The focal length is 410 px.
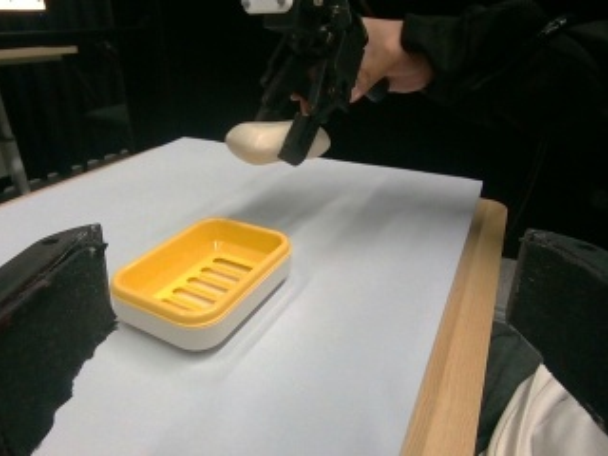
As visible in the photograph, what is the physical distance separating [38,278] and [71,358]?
0.059 feet

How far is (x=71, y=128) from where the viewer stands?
88.24 inches

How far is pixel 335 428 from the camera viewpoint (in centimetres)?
22.8

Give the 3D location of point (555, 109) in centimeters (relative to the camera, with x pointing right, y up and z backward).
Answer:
(21.8, 10.3, -37.6)

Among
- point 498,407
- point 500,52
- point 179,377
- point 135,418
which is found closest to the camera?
point 135,418

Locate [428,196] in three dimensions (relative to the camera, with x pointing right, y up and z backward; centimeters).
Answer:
(15.1, 3.8, -52.1)

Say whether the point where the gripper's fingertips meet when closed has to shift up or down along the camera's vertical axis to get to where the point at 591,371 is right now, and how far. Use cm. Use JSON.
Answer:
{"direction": "down", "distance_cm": 1.8}

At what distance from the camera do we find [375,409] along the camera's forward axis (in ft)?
0.79

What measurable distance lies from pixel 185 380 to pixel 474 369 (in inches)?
7.20

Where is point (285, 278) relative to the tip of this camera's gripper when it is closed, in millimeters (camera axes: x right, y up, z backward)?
(-16, -34, -228)

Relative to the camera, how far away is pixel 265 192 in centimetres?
52.0

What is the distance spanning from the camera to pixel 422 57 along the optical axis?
39.6cm

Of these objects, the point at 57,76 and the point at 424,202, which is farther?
the point at 57,76

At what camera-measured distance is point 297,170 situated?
59.7 cm

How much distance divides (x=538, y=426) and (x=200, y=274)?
9.92 inches

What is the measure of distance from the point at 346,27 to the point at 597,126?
9.21 inches

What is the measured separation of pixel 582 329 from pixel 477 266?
0.32 metres

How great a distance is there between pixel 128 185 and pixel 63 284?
1.662 feet

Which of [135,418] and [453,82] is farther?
[453,82]

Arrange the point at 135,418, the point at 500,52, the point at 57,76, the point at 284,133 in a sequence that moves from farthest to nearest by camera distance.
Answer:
the point at 57,76 > the point at 500,52 > the point at 284,133 > the point at 135,418

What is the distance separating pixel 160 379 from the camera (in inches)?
9.92

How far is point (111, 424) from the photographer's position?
0.22 metres

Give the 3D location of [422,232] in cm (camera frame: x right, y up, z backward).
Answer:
(12.1, -0.5, -43.7)

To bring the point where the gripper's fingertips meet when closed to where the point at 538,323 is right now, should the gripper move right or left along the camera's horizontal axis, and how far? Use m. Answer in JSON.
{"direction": "right", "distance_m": 0.048}

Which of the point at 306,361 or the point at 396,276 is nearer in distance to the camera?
the point at 306,361

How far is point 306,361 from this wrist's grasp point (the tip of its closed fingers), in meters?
0.18

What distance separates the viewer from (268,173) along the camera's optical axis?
0.58 meters
